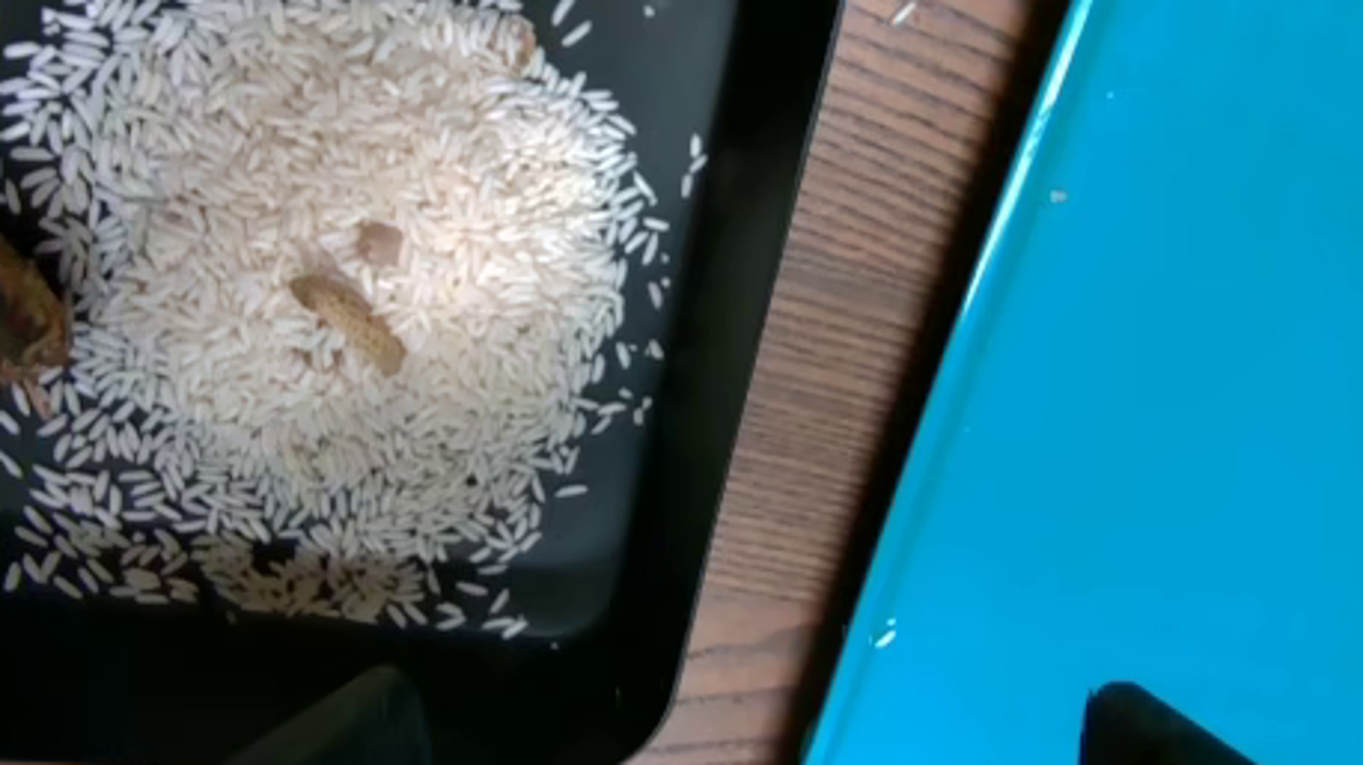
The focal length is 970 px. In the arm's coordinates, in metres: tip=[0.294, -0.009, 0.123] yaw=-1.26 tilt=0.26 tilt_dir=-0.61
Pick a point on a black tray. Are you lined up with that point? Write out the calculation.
Black tray: pixel (712, 317)
Where the gripper would land: (632, 359)
Gap right in the image ~ 0.016 m
Gap up in the image ~ 0.012 m
Image right, in the arm's axes = (cos(yaw), sin(yaw)) = (cos(-1.26), sin(-1.26)) = (0.306, -0.952)
Image up, in the arm's axes = (-sin(yaw), cos(yaw)) = (0.952, 0.306)
Move = gap right * image right + gap up * image up = 0.016 * (0.306, -0.952) + 0.012 * (0.952, 0.306) = (0.016, -0.012) m
New position = tip + move = (0.294, -0.009) + (0.016, -0.012) = (0.310, -0.021) m
Distance to move = sqrt(0.016**2 + (-0.012)**2) = 0.02000 m
Lined up (within 0.02 m)? 0.02000 >= 0.02, so no
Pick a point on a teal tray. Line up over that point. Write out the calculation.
Teal tray: pixel (1290, 287)
Where the gripper would land: (632, 359)
Gap right in the image ~ 0.169 m
Gap up in the image ~ 0.011 m
Image right, in the arm's axes = (cos(yaw), sin(yaw)) = (cos(-1.26), sin(-1.26)) = (0.306, -0.952)
Image up, in the arm's axes = (-sin(yaw), cos(yaw)) = (0.952, 0.306)
Move = gap right * image right + gap up * image up = 0.169 * (0.306, -0.952) + 0.011 * (0.952, 0.306) = (0.062, -0.158) m
New position = tip + move = (0.294, -0.009) + (0.062, -0.158) = (0.356, -0.167) m
Distance to move = sqrt(0.062**2 + (-0.158)**2) = 0.170 m
Lined up before moving (within 0.02 m)? 0.170 >= 0.02, so no
